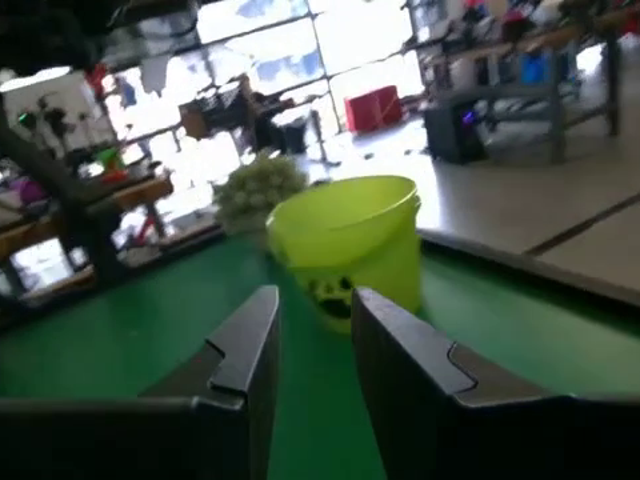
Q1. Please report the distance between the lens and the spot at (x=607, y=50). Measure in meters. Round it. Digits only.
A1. 2.72

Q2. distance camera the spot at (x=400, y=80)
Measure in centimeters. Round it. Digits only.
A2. 369

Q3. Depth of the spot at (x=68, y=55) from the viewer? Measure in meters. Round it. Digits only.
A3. 0.46

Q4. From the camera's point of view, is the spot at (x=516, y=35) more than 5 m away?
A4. no

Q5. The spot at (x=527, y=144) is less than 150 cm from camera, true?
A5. no

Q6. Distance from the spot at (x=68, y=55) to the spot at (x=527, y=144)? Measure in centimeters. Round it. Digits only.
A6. 356

